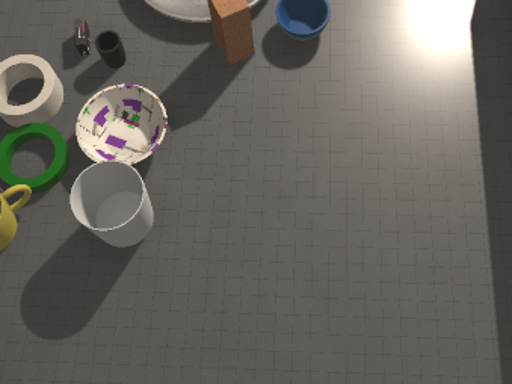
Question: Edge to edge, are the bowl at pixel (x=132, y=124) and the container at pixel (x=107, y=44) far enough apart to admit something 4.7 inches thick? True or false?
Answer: false

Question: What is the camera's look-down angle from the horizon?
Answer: about 70°

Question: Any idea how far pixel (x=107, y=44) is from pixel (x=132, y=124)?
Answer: about 5.7 inches

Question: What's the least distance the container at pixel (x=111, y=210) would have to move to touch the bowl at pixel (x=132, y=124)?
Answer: about 0.7 inches

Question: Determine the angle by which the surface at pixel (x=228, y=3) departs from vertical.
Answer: about 90°

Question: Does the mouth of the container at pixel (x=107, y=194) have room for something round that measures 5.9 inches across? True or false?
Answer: false

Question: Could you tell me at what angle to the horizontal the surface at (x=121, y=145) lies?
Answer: about 1°

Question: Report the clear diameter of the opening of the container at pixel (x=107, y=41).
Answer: about 1.4 inches

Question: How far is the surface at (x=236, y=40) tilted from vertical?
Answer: about 0°

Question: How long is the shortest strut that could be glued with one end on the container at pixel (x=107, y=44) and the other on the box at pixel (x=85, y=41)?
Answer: about 0.9 inches

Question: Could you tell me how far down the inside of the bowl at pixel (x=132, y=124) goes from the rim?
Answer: about 1.6 inches

